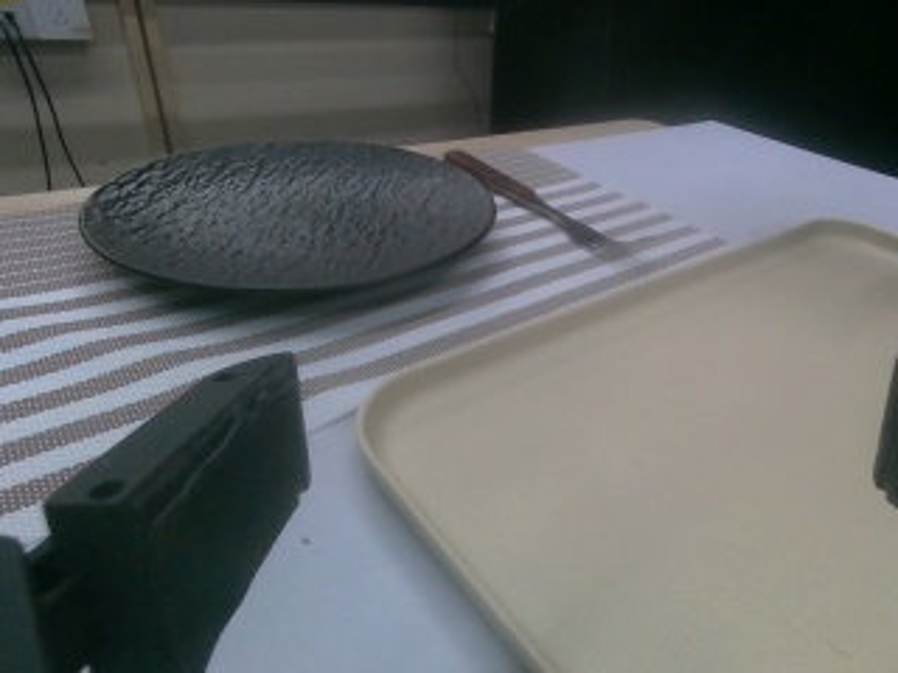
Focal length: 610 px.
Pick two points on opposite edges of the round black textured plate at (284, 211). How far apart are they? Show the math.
True size ≈ 20.5 cm
Edge pixels: (79, 215), (495, 215)
Size in pixels = 495 − 79 = 416 px
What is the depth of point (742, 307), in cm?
32.2
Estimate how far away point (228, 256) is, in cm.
30.3
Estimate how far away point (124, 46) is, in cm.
120.3
